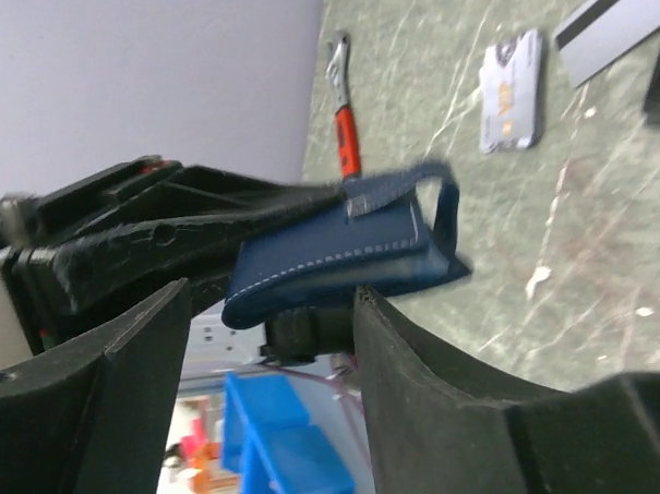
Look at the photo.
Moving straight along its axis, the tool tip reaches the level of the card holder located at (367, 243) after 26 mm.
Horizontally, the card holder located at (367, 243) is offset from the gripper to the right.
